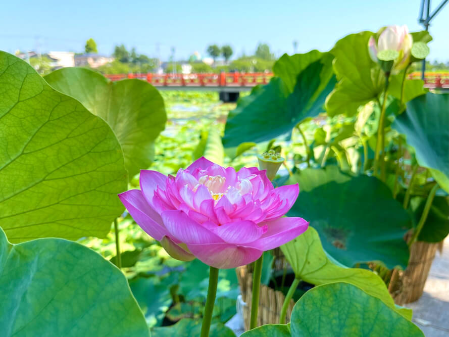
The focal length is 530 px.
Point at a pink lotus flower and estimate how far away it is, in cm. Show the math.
Location: (214, 212)
Edge pixels: (121, 201), (308, 224)
Size in pixels = √((308 − 121)² + (224 − 201)²) = 188 px
True size ≈ 19.0 cm
Distance = focal length × true size / size in pixels = 530 × 19.0 / 188 = 53.6 cm
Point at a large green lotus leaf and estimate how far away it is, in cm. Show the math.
Location: (333, 272)
Edge pixels: (284, 244), (411, 311)
Size in pixels = √((411 − 284)² + (311 − 244)²) = 144 px
True size ≈ 19.7 cm
Distance = focal length × true size / size in pixels = 530 × 19.7 / 144 = 72.5 cm
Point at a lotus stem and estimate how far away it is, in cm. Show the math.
Location: (381, 132)
Edge pixels: (376, 176), (386, 74)
Size in pixels = √((386 − 376)² + (176 − 74)²) = 102 px
True size ≈ 22.4 cm
Distance = focal length × true size / size in pixels = 530 × 22.4 / 102 = 116.4 cm
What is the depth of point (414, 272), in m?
1.376
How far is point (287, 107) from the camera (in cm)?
131.9
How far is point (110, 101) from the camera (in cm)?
91.5
